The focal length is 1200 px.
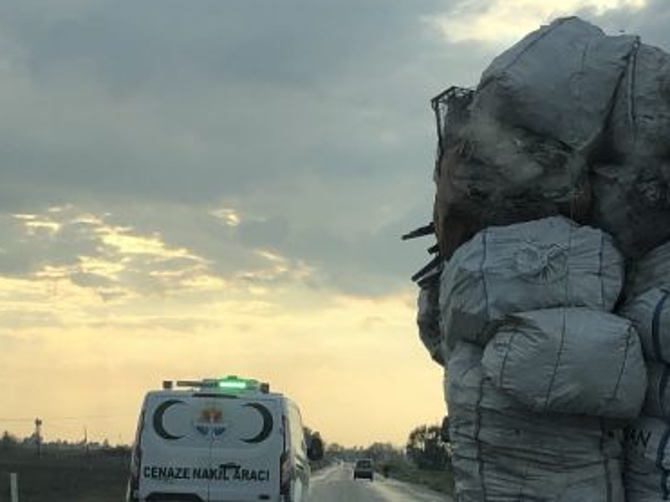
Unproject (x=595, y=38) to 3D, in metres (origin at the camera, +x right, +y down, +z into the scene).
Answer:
(2.14, -1.75, 9.85)

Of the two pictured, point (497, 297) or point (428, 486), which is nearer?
point (497, 297)

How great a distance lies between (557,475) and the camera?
8811 mm

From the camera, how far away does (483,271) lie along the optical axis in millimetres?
9109

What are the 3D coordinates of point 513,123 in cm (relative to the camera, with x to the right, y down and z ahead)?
(144, -103, 965)

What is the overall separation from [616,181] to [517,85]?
110cm

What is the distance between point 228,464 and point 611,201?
7546mm

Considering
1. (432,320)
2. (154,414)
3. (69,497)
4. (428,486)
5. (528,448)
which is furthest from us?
(428,486)

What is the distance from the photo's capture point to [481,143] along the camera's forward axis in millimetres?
9706

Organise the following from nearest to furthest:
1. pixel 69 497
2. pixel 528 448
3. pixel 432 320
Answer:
pixel 528 448 < pixel 432 320 < pixel 69 497

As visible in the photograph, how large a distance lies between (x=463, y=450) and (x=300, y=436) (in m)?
8.55

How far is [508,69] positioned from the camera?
9.65 m

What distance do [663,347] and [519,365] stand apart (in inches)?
42.6

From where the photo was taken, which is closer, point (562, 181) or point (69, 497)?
point (562, 181)

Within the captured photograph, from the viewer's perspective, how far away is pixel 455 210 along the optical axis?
390 inches

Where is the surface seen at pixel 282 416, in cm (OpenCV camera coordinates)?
(-68, 215, 1571)

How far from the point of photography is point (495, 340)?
28.9ft

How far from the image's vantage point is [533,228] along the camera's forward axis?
9.30 metres

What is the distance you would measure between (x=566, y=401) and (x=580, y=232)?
1432mm

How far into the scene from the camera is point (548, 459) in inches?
347

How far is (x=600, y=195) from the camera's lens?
9.58m

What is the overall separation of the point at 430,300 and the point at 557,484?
324 centimetres

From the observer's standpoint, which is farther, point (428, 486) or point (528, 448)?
point (428, 486)
